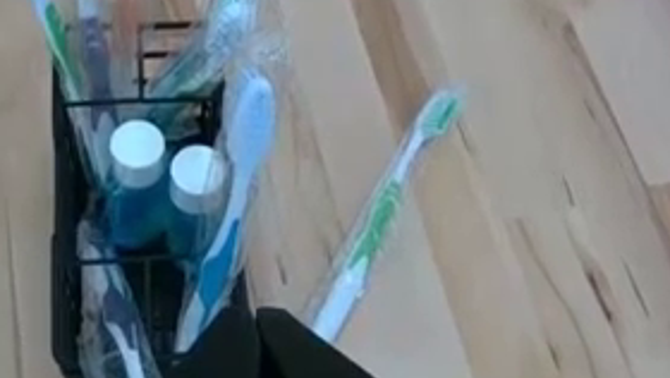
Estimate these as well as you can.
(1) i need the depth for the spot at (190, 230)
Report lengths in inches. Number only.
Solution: 13.0
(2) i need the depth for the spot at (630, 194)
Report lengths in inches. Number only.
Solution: 18.5
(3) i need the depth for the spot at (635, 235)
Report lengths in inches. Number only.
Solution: 18.1
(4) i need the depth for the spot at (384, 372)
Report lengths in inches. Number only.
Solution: 15.7
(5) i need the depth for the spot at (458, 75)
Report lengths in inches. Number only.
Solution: 19.1
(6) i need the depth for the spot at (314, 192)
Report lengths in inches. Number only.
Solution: 17.0
